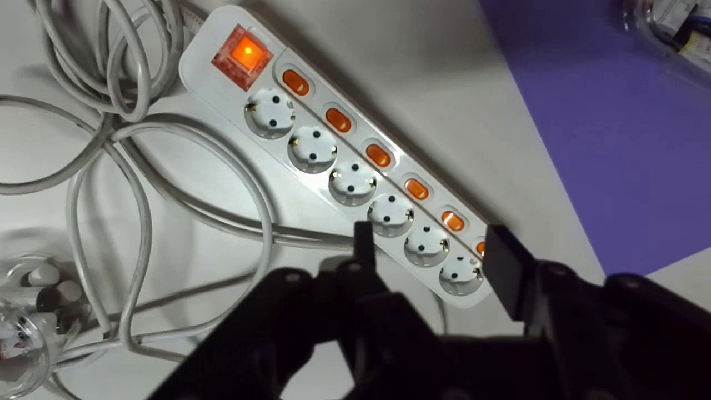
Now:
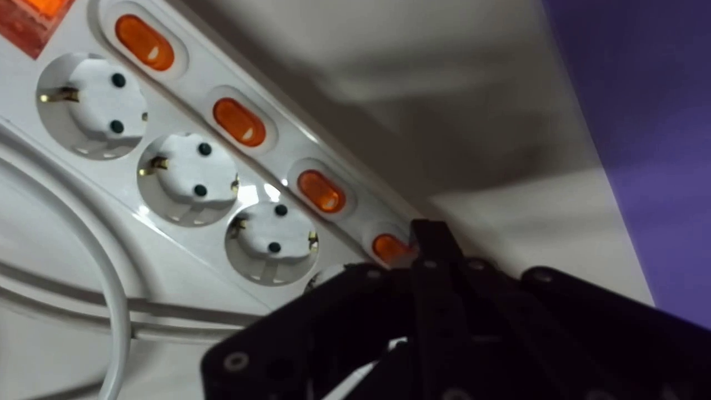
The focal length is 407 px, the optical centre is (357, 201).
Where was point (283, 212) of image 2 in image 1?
[356, 168]
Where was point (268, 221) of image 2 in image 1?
[347, 174]
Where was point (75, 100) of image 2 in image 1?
[254, 109]
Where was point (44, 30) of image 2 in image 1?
[248, 77]
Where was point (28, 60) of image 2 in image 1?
[243, 92]
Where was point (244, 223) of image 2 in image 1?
[335, 175]
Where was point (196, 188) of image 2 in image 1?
[311, 155]
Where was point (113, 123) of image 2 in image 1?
[271, 121]
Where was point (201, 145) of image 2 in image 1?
[315, 132]
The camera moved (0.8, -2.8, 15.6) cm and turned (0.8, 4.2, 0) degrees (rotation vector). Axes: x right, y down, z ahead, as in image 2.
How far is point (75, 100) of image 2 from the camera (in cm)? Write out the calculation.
In image 1: (254, 109)
Lens distortion: small
With the camera's turn undone = (254, 109) rotated by (-0.8, -4.2, 0) degrees = (222, 113)
Shift in x = 222 - 75 = 147 px
Pixels from centre = 222 - 357 = -135 px
Depth = (focal length · move right - pixels from centre · move ahead) / shift = (407 · 0.8 - (-135) · 15.6) / 147 = (325.6 - (-2106)) / 147 = 2431.6 / 147 = 16.5 cm
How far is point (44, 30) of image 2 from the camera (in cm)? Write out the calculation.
In image 1: (248, 77)
Lens distortion: small
With the camera's turn undone = (248, 77) rotated by (-0.8, -4.2, 0) degrees = (216, 80)
Shift in x = 216 - 44 = 172 px
Pixels from centre = 216 - 357 = -141 px
Depth = (focal length · move right - pixels from centre · move ahead) / shift = (407 · 0.8 - (-141) · 15.6) / 172 = (325.6 - (-2199.6)) / 172 = 2525.2 / 172 = 14.7 cm
